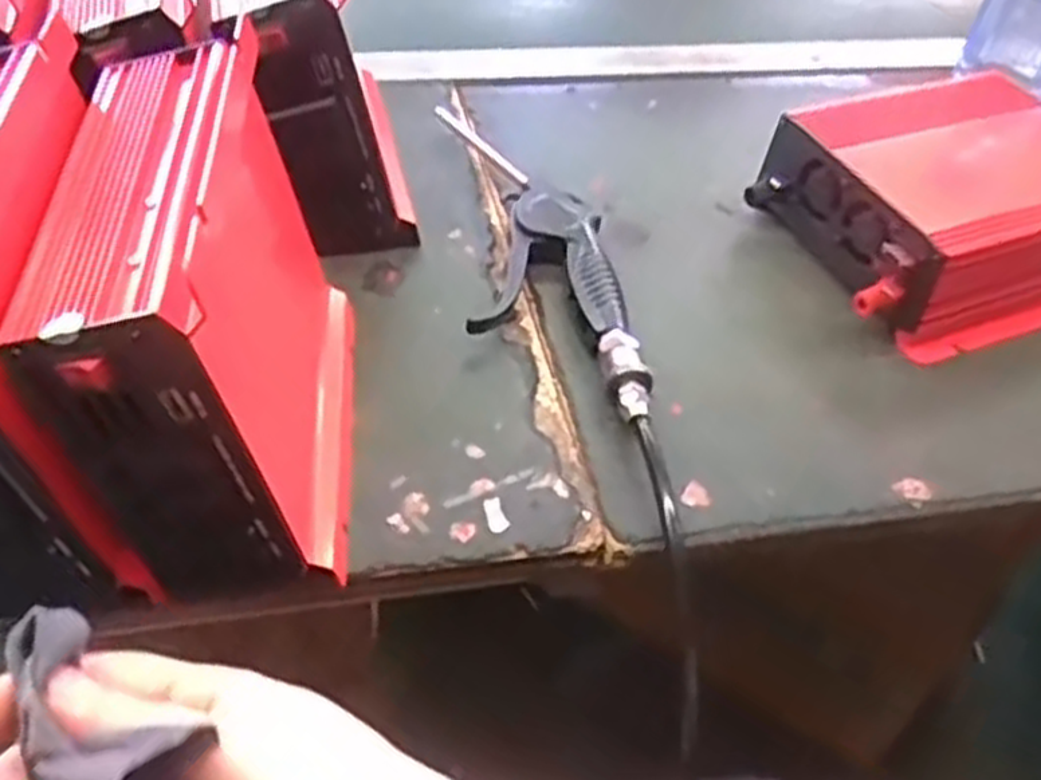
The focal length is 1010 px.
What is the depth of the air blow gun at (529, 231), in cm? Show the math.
Edge pixels: (435, 108), (648, 414)
Actual span: about 20.8 cm
Apparent span = sqrt((648 - 435)^2 + (414 - 108)^2) = 373 px
Depth = focal length * actual span / apparent span = 1010 * 20.8 / 373 = 56.3 cm
